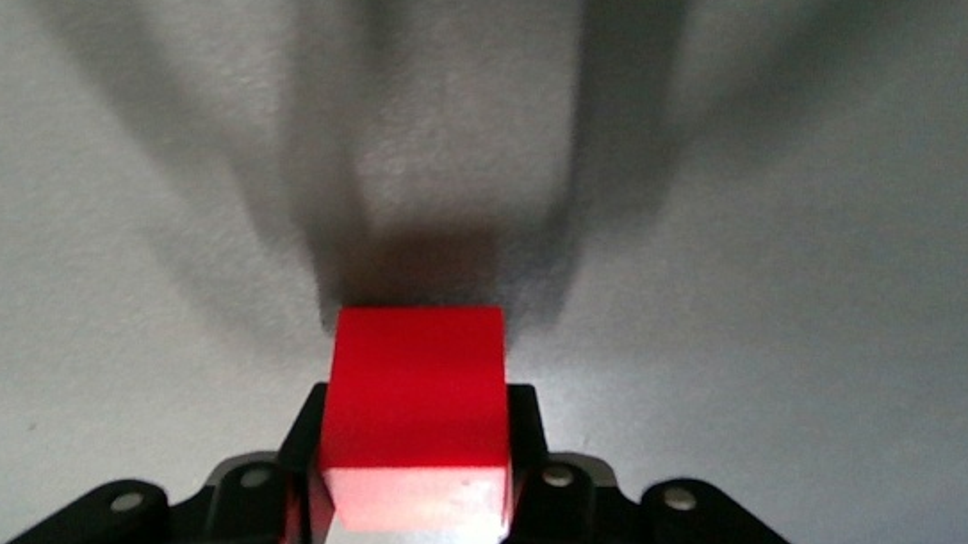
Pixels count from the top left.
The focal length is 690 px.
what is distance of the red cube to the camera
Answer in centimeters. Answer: approximately 12.9 cm
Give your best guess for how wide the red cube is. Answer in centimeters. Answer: approximately 3.5 cm
